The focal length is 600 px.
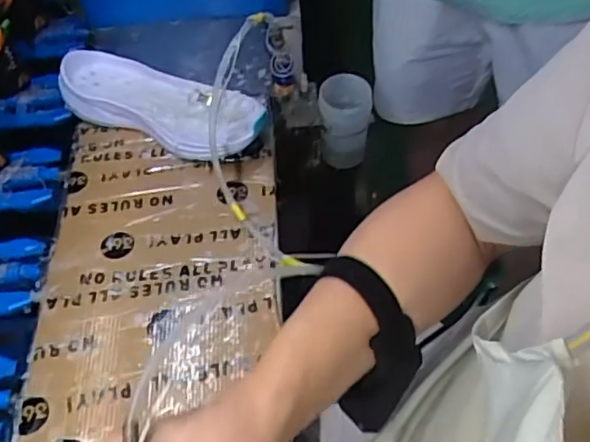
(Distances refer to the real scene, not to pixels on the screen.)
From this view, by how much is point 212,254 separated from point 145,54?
32.2 cm

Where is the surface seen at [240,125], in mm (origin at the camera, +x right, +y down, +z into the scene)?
(-62, -108, 678)

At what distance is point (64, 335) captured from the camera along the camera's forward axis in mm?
568

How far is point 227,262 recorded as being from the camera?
0.610 meters

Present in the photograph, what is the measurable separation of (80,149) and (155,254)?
0.639 ft

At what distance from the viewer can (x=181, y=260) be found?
0.611 m

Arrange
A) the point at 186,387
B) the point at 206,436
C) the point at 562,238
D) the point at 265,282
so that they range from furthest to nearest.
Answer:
the point at 265,282 → the point at 186,387 → the point at 206,436 → the point at 562,238

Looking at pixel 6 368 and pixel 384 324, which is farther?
pixel 6 368

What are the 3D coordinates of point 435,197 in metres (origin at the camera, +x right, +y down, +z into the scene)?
(0.099, -0.017, 0.421)

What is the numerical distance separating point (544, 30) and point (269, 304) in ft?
1.587

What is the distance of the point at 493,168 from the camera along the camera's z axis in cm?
35.8

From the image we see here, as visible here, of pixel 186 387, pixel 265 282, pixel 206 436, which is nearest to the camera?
pixel 206 436

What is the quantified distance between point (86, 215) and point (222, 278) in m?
0.179

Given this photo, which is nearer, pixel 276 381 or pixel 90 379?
pixel 276 381

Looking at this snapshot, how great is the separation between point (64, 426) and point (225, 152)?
0.315 meters

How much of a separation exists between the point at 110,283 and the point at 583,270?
45.8 cm

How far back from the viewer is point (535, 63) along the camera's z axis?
767 mm

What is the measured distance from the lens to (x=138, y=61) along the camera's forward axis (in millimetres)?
766

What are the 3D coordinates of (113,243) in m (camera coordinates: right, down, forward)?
(-0.191, 0.024, 0.626)

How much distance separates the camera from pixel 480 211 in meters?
0.395

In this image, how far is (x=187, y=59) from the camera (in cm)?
83.0

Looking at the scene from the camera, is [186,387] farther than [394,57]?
No

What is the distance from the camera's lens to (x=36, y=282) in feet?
2.094
